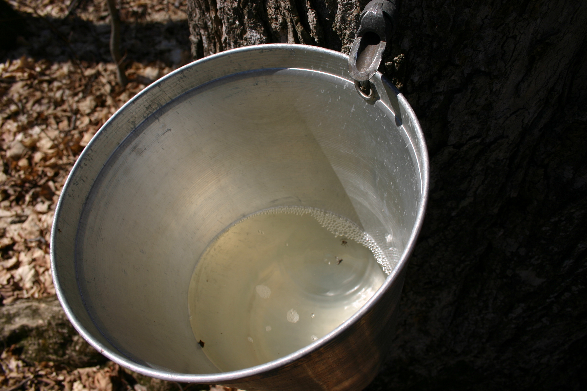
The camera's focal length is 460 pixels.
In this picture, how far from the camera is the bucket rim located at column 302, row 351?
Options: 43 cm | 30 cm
30 cm
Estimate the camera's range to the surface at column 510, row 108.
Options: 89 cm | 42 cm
42 cm
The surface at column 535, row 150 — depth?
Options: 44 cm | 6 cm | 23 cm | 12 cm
44 cm
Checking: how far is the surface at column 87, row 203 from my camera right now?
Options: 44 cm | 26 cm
44 cm
